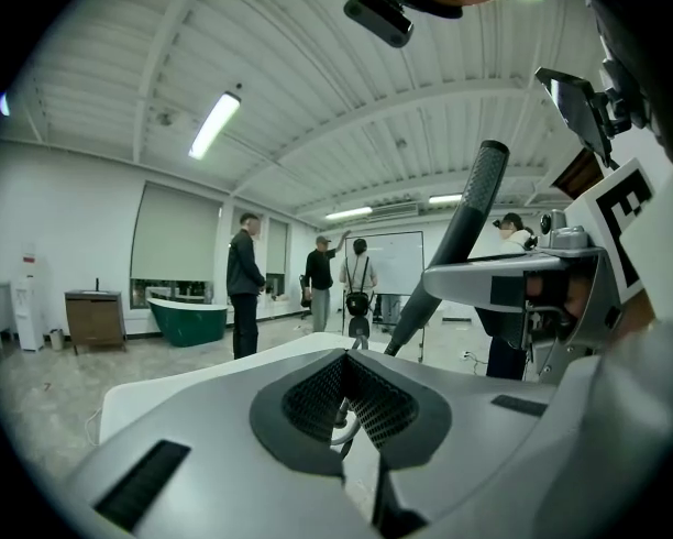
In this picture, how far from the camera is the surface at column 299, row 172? ~258 cm.
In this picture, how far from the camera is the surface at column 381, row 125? ~160 cm.
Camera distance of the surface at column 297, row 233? ~451 cm.
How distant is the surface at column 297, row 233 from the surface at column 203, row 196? ~248 cm.
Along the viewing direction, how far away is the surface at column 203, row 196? ~250 cm.
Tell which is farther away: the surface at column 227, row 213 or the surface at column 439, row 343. The surface at column 227, row 213.
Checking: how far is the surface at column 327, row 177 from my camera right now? ~276 cm.
